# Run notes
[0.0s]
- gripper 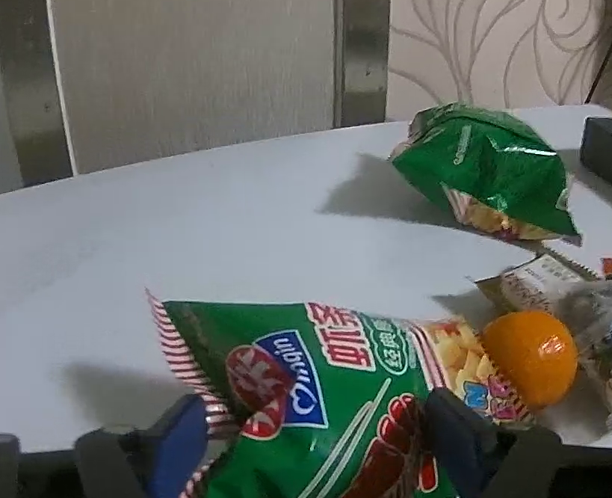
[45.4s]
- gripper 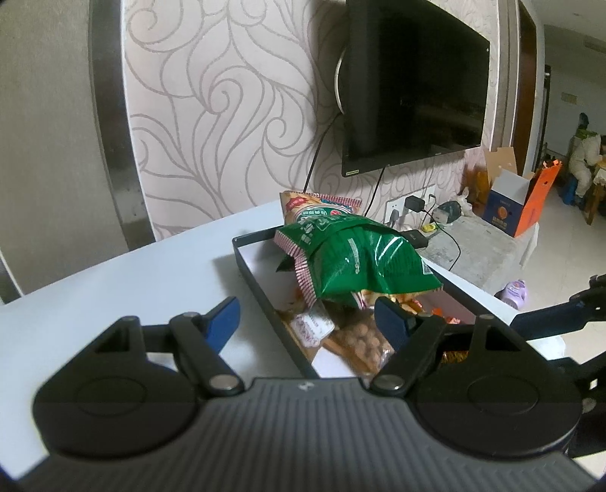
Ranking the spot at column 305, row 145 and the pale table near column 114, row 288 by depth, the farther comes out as the spot at column 305, row 145.
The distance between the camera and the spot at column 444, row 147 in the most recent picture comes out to 91 cm.
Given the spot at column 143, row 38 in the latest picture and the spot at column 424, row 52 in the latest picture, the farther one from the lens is the spot at column 424, row 52 in the latest picture.
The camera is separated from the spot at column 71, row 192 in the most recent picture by 34 cm.
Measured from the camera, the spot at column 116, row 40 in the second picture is 28 cm away.
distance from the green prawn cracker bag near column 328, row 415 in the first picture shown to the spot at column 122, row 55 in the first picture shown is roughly 44 cm
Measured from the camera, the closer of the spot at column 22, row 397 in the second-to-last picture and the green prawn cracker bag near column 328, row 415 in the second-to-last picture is the green prawn cracker bag near column 328, row 415 in the second-to-last picture.
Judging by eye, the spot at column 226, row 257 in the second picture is 38 cm from the camera.
